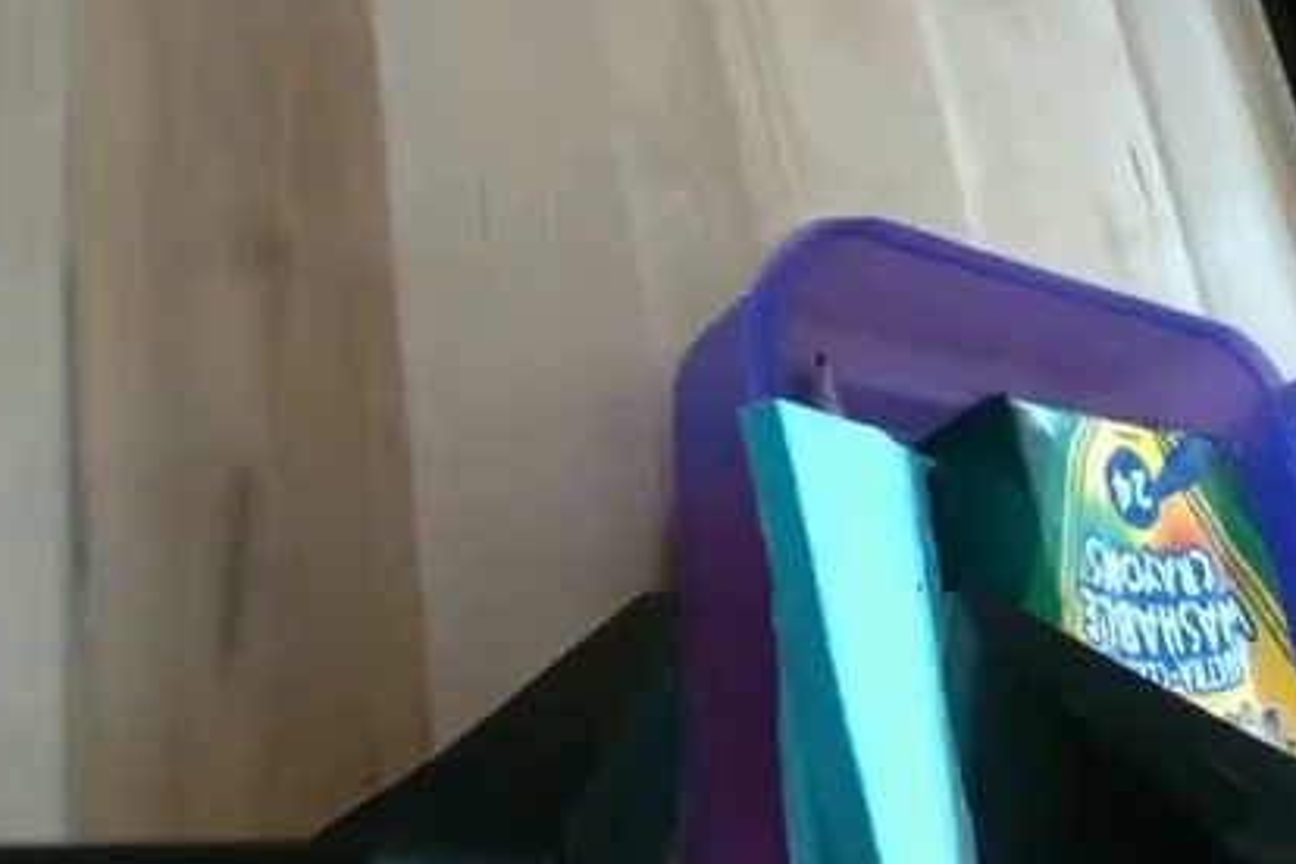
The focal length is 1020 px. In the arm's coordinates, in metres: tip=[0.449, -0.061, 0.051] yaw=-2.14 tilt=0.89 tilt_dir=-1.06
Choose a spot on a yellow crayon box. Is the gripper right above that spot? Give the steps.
Yellow crayon box: pixel (1150, 596)
Going straight down, the gripper lands at: (611, 696)
Error right in the picture: about 0.089 m
Error up in the picture: about 0.020 m
Picture right, in the arm's axes = (cos(yaw), sin(yaw)) = (cos(-2.14), sin(-2.14)) = (-0.539, -0.842)
Picture up, in the arm's axes = (-sin(yaw), cos(yaw)) = (0.842, -0.539)
Move = error right * picture right + error up * picture up = 0.089 * (-0.539, -0.842) + 0.020 * (0.842, -0.539) = (-0.031, -0.086) m
Target = tip + move = (0.449, -0.061) + (-0.031, -0.086) = (0.418, -0.147) m
Distance to move = sqrt((-0.031)^2 + (-0.086)^2) = 0.091 m
Lined up (within 0.02 m)? 0.091 >= 0.02, so no
